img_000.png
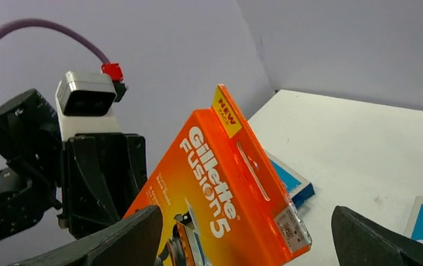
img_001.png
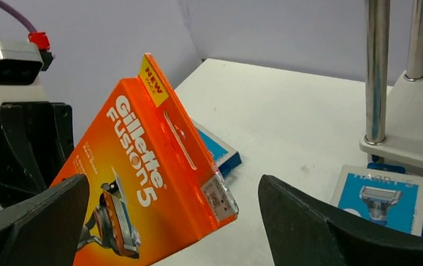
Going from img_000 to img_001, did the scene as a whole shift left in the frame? yes
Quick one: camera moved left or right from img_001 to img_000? left
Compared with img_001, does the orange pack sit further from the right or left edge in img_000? left
